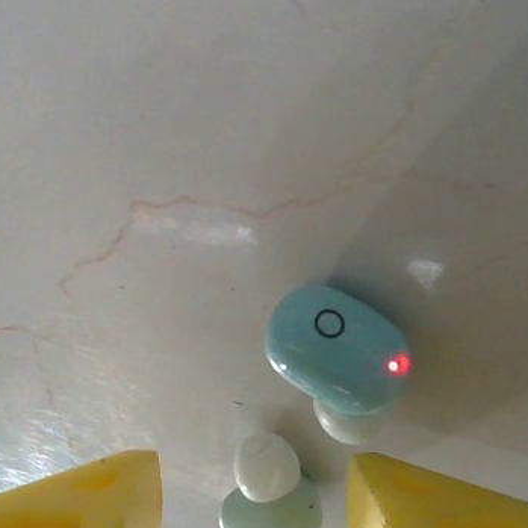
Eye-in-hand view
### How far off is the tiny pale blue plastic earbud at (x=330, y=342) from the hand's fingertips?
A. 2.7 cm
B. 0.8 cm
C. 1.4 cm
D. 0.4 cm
A.

